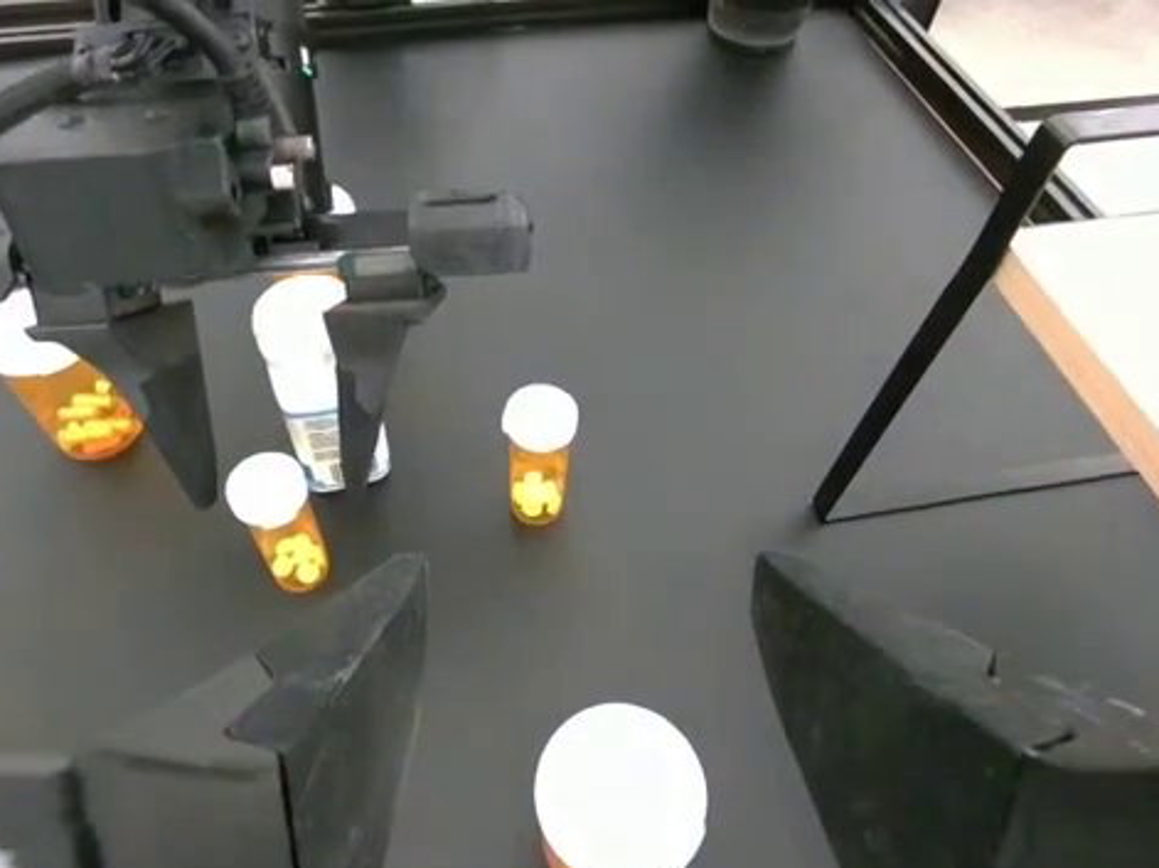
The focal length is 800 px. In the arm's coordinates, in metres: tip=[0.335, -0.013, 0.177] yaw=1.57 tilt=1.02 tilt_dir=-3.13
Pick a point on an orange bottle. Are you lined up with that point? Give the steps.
Orange bottle: pixel (618, 793)
Going straight down, the gripper lands at: (562, 804)
Offset right in the picture ~ 0.014 m
Offset up in the picture ~ 0.003 m
Picture right, in the arm's axes = (cos(yaw), sin(yaw)) = (cos(1.57), sin(1.57)) = (0.001, 1.000)
Picture up, in the arm's axes = (-sin(yaw), cos(yaw)) = (-1.000, 0.001)
Move = offset right * picture right + offset up * picture up = 0.014 * (0.001, 1.000) + 0.003 * (-1.000, 0.001) = (-0.003, 0.014) m
Goal = tip + move = (0.335, -0.013) + (-0.003, 0.014) = (0.332, 0.001) m
Length of the move = sqrt((-0.003)**2 + 0.014**2) = 0.014 m
Lined up (within 0.02 m)? 0.014 < 0.02, so yes
